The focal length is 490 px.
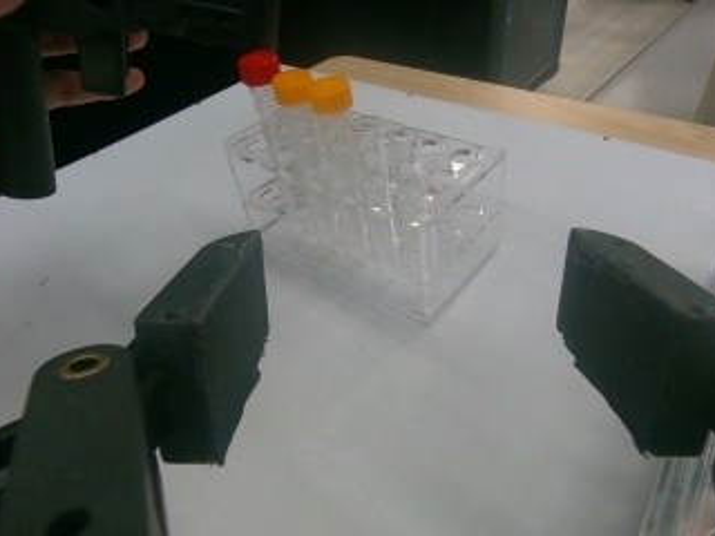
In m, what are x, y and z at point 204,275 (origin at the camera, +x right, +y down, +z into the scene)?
(-0.026, 0.001, 0.083)

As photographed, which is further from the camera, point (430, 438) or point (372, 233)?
point (372, 233)

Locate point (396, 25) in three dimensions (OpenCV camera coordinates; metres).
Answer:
(0.109, -0.668, 1.328)

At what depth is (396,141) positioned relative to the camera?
22.5 cm

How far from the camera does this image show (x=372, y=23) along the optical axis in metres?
1.287

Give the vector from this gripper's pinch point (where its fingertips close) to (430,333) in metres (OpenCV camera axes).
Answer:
(0.027, 0.030, 0.158)

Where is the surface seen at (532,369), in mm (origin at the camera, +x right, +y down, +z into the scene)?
(89, 52, 243)

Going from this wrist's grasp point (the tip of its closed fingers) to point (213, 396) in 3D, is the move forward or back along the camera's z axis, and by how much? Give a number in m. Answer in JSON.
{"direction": "back", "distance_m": 0.038}

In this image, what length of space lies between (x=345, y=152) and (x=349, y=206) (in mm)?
30

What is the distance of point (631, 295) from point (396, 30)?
142.1cm

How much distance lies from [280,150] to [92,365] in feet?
0.758

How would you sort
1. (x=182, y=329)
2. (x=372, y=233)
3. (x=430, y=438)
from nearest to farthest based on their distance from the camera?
(x=182, y=329) < (x=430, y=438) < (x=372, y=233)

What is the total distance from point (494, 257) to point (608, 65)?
7.655 feet

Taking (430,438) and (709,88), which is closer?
(430,438)

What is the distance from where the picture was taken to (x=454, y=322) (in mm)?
272

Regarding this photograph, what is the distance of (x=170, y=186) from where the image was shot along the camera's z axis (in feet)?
1.380

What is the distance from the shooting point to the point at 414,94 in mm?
500

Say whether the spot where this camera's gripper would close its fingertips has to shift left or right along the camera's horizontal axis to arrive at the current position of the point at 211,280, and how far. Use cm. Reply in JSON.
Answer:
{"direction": "left", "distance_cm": 3.8}

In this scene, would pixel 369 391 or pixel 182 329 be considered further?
pixel 369 391

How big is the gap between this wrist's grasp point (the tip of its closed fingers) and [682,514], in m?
0.095

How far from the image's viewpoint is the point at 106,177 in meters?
0.447

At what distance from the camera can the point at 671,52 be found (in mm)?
2205

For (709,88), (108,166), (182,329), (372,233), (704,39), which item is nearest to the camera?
(182,329)

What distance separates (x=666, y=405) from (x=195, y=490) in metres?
0.206

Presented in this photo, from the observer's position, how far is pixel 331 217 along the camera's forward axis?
28.6 centimetres

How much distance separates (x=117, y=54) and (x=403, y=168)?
13.8 centimetres

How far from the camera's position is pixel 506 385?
23.9 cm
